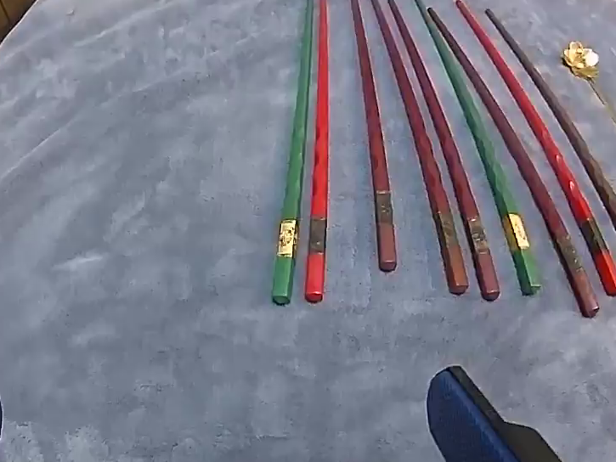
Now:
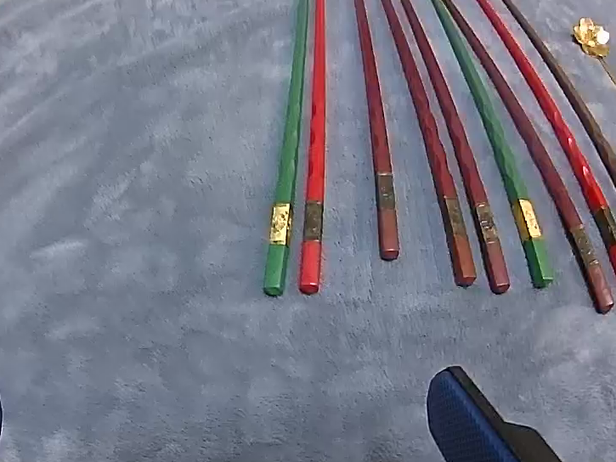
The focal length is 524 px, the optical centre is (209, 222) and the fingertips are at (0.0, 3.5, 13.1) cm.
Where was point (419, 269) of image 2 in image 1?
[414, 278]
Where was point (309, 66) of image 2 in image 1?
[313, 92]
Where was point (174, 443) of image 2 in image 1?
[189, 438]
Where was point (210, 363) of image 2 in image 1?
[222, 365]
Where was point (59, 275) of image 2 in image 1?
[81, 286]
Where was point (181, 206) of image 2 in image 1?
[194, 222]
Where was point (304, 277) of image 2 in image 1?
[309, 286]
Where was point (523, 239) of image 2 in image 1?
[513, 250]
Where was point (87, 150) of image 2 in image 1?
[105, 171]
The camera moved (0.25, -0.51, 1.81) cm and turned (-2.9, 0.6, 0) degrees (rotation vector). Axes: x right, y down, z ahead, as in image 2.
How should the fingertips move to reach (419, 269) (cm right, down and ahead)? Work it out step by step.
Match in image 1: (414, 278)
Lens distortion: too large to triangulate
Depth ≈ 19.5 cm
Right of the camera ≈ 8.3 cm
Down from the camera ≈ 1.9 cm
Offset = (right, down, depth) - fingertips = (8.3, 1.9, 19.5) - (0.0, 3.5, 13.1) = (8.3, -1.6, 6.4) cm
Is that point where the fingertips would close? no
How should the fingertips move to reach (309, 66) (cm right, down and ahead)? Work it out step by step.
Match in image 1: (313, 92)
Lens distortion: small
Without the rotation = (313, 92) rotated by (2.9, -0.6, 0) degrees = (309, 64)
Shift in y = 64 - 66 = -2 px, too small to triangulate
Depth ≈ 26.7 cm
Right of the camera ≈ 5.3 cm
Down from the camera ≈ -8.3 cm
Offset = (right, down, depth) - fingertips = (5.3, -8.3, 26.7) - (0.0, 3.5, 13.1) = (5.3, -11.8, 13.6) cm
Is that point where the fingertips would close? no
